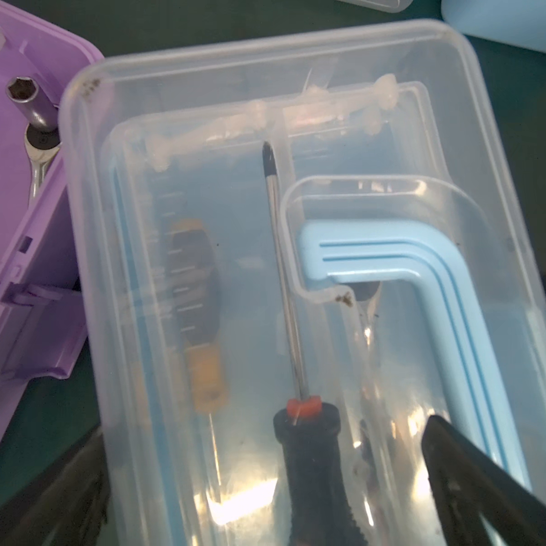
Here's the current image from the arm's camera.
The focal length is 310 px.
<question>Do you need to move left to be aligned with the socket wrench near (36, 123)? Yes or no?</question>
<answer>Yes.</answer>
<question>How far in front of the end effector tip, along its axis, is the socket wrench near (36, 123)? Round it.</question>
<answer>0.14 metres.</answer>
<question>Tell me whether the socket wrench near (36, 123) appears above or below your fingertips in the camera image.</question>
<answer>Above.</answer>
